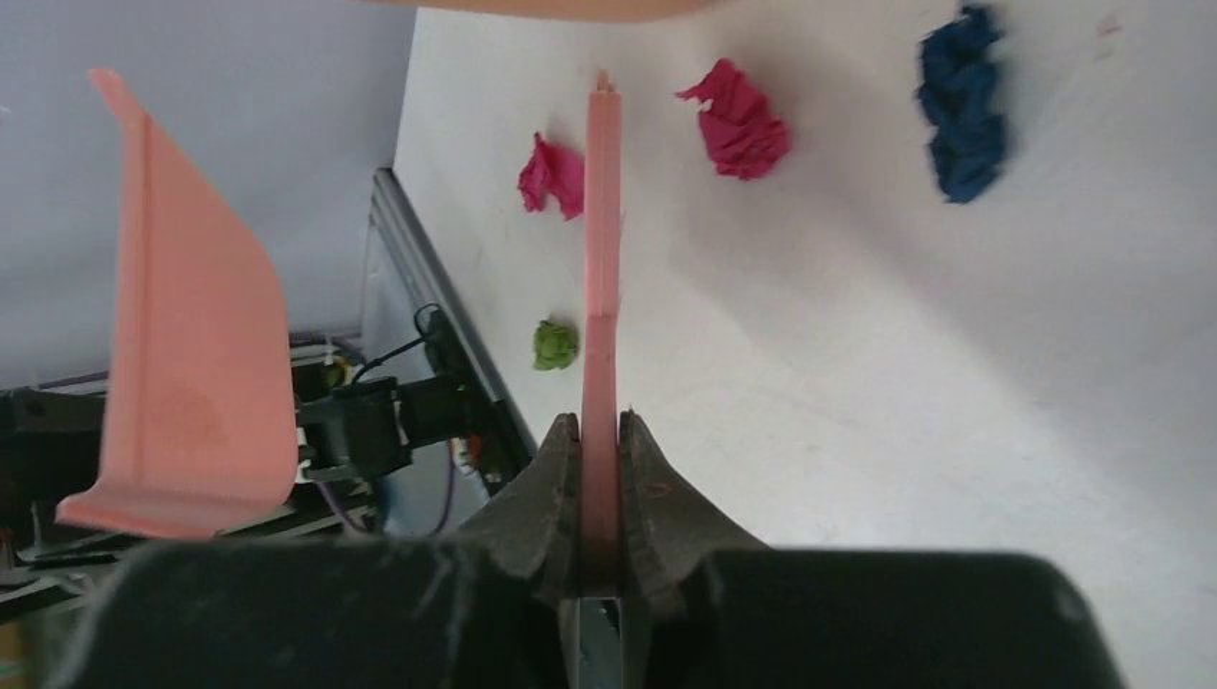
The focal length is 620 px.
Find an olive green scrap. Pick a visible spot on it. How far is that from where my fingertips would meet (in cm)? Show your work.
Where the fingertips would meet: pixel (597, 419), depth ≈ 14.9 cm
Olive green scrap: pixel (554, 346), depth ≈ 42.7 cm
Ahead = object depth - fingertip depth = 42.7 - 14.9 = 27.8 cm
Right of the fingertips ≈ -3.2 cm
Down from the fingertips ≈ -1.7 cm
Straight-line distance = sqrt(ahead^2 + right^2 + down^2) = sqrt(27.8^2 + (-3.2)^2 + (-1.7)^2) = 28.0 cm
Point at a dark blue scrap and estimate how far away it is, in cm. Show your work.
Pixel: (963, 121)
Edge pixels: (921, 105), (995, 101)
Apparent span = sqrt((995 - 921)^2 + (105 - 101)^2) = 74 px
Physical span ≈ 2.3 cm
Distance from the camera = focal length * physical span / apparent span = 620 * 2.3 / 74 = 19.3 cm
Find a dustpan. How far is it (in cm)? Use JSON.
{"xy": [187, 330], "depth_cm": 21.7}
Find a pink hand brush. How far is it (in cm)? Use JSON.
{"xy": [600, 274], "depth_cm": 13.1}
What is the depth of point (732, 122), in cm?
27.2
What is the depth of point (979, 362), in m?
0.218
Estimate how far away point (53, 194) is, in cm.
57.7
